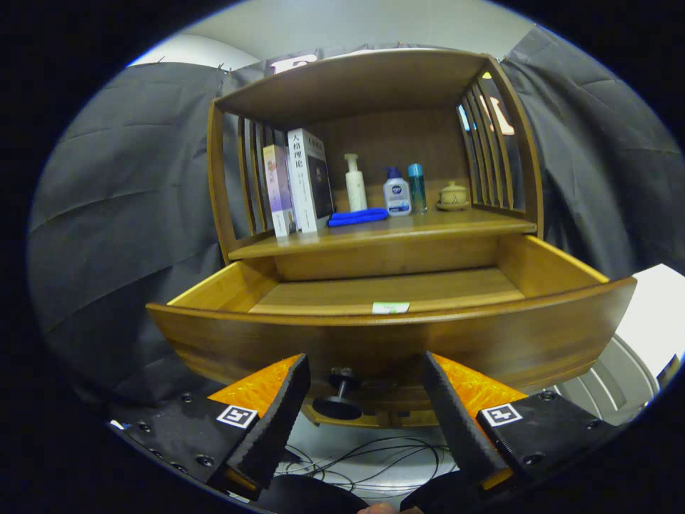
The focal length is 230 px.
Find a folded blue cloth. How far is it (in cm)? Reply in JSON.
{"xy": [358, 217], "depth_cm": 49.7}
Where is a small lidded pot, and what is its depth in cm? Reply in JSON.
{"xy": [453, 194], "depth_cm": 50.8}
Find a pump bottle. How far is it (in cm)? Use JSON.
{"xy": [354, 183], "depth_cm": 52.8}
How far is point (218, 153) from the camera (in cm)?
31.9
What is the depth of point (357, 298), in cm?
40.5
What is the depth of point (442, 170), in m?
0.584
